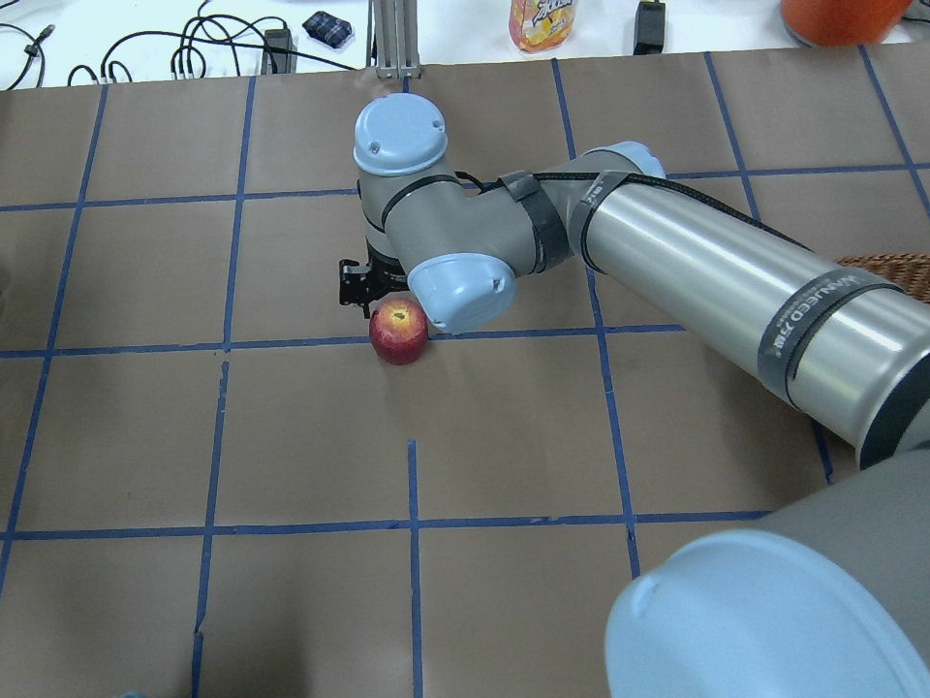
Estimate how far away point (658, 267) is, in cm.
43.5
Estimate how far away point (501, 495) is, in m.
0.795
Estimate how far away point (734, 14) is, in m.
1.199
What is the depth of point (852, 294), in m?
0.334
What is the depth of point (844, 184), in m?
0.944
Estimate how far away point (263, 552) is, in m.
0.780
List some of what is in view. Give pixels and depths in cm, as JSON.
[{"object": "orange bucket with grey lid", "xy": [831, 23], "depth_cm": 109.6}, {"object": "black power adapter", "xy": [649, 29], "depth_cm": 115.3}, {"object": "yellow juice bottle", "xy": [535, 26], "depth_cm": 114.5}, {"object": "aluminium frame post", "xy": [392, 46], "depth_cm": 100.7}, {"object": "dark blue small pouch", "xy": [329, 30], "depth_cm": 120.7}]
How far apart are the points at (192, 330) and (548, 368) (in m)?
0.471
